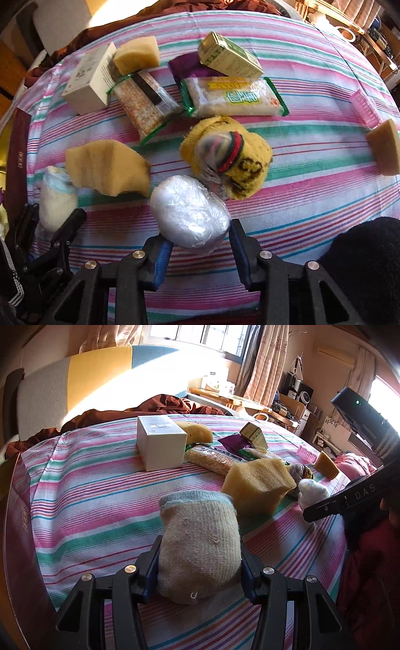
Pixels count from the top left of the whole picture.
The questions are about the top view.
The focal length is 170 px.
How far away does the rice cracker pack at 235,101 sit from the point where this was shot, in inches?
5.7 in
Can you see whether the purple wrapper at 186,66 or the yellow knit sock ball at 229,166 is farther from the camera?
The purple wrapper
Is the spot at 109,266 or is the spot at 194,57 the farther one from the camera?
The spot at 194,57
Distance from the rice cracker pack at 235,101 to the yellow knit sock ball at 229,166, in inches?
2.9 in
